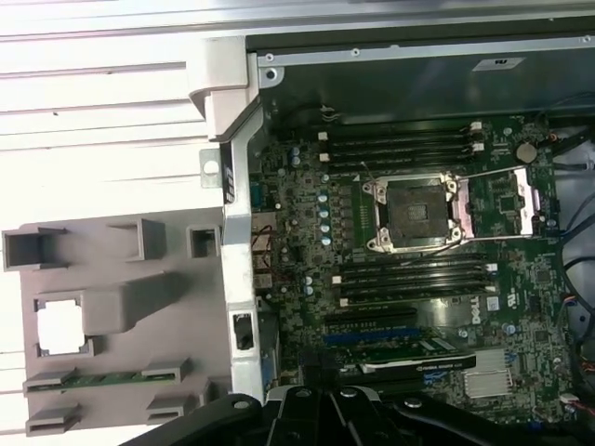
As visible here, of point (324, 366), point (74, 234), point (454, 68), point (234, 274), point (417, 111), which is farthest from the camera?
point (74, 234)

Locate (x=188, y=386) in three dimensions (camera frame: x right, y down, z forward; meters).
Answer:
(-0.108, 0.158, 0.361)

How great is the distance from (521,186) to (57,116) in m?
0.451

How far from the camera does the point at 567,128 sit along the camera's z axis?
0.384m

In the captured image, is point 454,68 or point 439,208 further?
point 439,208

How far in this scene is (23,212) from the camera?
370 millimetres

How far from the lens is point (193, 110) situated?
14.92 inches

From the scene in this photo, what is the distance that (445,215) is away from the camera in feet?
1.174

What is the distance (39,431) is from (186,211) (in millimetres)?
242

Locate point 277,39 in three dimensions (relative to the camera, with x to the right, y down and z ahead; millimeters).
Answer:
(-11, -108, 210)

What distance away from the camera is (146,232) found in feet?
1.108

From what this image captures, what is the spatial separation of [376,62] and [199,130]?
218 mm

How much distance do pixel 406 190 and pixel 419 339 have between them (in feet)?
0.461

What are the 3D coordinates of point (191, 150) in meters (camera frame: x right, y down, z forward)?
(-0.109, -0.080, 0.376)

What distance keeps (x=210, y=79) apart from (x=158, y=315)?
24.7cm

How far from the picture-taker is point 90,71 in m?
0.378

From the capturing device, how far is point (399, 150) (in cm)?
36.2

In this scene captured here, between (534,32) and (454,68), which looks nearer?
(534,32)

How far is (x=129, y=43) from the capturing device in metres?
0.380

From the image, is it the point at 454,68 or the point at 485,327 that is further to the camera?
the point at 485,327

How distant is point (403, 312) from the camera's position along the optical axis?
35.6 cm

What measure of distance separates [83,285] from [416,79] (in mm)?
354

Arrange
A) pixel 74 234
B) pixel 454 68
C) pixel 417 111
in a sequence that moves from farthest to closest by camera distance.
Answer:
1. pixel 74 234
2. pixel 417 111
3. pixel 454 68
